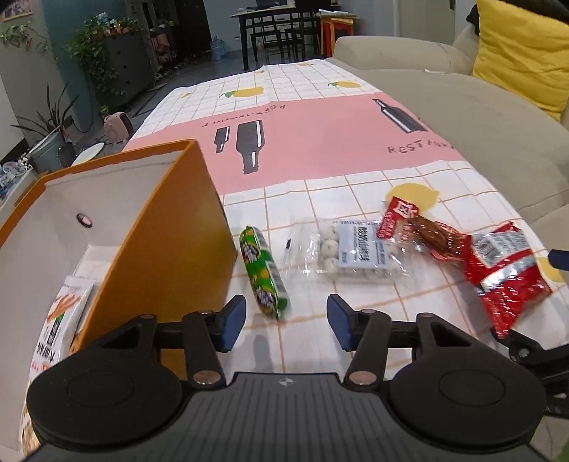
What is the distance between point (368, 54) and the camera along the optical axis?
2.372 feet

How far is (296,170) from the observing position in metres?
0.31

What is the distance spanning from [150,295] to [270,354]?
9.8 centimetres

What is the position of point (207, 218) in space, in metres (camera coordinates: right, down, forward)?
(-0.053, -0.013, 0.173)

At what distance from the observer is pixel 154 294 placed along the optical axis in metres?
0.11

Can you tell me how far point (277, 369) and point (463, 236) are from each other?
174mm

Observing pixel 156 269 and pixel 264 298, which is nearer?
pixel 156 269

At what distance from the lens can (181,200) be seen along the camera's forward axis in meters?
0.14

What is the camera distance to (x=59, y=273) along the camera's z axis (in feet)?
0.70

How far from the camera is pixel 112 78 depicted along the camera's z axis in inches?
74.52

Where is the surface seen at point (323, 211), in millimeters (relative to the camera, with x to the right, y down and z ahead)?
(37, -25, 259)

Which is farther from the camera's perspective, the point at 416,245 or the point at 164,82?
the point at 164,82

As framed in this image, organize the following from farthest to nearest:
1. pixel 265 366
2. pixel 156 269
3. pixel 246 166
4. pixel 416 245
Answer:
pixel 246 166 → pixel 416 245 → pixel 265 366 → pixel 156 269

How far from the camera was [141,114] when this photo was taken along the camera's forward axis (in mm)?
2022

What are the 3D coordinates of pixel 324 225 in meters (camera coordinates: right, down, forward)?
(0.036, -0.012, 0.242)

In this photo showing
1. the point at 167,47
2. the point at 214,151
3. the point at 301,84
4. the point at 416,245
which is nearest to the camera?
the point at 416,245

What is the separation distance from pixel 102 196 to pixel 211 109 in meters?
0.41

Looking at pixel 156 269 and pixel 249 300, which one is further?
pixel 249 300

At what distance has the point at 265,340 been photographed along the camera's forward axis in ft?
0.59

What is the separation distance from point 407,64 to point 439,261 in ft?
2.82

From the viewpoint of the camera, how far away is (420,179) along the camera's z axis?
0.911 feet

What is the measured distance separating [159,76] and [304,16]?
2.31m

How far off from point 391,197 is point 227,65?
3.65 metres
